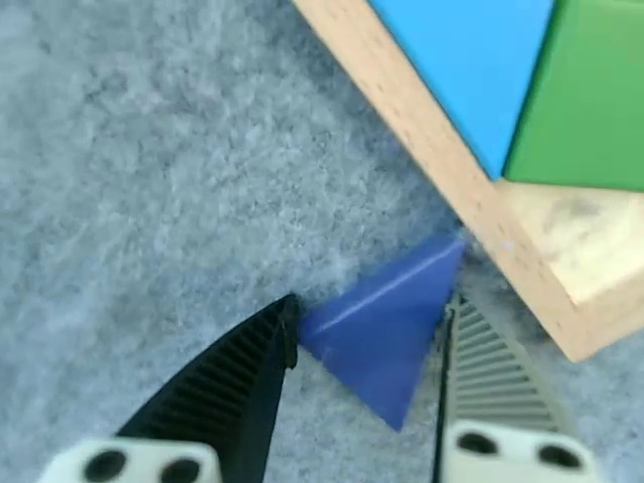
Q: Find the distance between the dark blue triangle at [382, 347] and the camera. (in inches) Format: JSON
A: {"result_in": 4.6}
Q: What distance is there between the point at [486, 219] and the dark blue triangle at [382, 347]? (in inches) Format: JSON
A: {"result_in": 1.6}
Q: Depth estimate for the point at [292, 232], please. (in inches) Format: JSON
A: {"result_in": 4.2}
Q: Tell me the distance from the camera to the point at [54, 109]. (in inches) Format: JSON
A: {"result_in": 3.5}
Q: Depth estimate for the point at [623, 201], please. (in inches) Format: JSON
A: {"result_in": 4.2}
